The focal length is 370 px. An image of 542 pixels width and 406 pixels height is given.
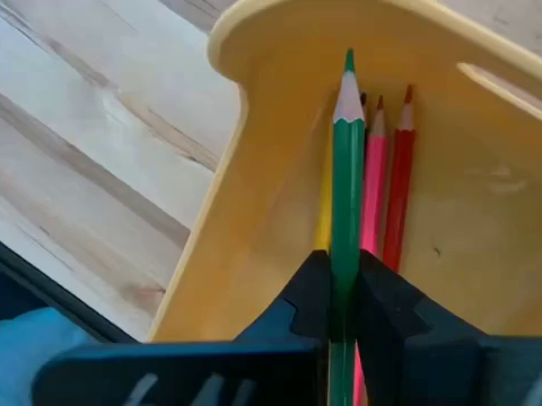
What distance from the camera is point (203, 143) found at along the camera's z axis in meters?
0.177

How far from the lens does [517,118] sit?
4.98 inches

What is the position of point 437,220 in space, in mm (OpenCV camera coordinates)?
(71, 7, 149)

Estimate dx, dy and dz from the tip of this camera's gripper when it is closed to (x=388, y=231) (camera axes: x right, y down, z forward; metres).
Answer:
(0.029, -0.006, 0.045)

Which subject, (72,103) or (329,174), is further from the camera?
(72,103)

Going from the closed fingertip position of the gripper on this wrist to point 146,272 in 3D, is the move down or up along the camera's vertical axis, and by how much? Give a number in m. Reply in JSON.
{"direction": "down", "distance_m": 0.021}

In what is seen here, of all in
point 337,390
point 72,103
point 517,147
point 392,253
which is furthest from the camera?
point 72,103

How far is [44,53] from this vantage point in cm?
19.0

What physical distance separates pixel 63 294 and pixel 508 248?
0.256 meters

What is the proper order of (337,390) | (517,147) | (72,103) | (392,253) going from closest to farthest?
(337,390)
(517,147)
(392,253)
(72,103)

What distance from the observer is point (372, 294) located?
7.4 cm

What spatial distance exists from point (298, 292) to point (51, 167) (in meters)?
0.191

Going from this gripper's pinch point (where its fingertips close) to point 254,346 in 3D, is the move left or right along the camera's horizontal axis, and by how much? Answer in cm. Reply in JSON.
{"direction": "left", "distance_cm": 2.3}

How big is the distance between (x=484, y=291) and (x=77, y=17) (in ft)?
0.730

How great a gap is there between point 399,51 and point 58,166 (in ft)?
0.613

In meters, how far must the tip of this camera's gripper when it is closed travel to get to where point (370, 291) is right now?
0.032

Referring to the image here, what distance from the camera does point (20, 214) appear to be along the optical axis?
9.30 inches

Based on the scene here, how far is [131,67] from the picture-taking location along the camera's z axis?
176 mm

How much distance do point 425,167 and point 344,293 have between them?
0.080 m

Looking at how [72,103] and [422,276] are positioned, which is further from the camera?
[72,103]

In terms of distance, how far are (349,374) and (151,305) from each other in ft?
0.529

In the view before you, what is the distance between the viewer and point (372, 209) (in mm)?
149

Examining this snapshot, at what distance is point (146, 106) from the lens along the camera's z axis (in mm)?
181

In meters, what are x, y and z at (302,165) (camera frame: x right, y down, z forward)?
(0.014, -0.017, 0.162)

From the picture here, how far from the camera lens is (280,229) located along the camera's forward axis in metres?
0.177

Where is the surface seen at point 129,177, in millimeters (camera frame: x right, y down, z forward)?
(-73, -13, 199)

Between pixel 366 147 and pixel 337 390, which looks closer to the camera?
pixel 337 390
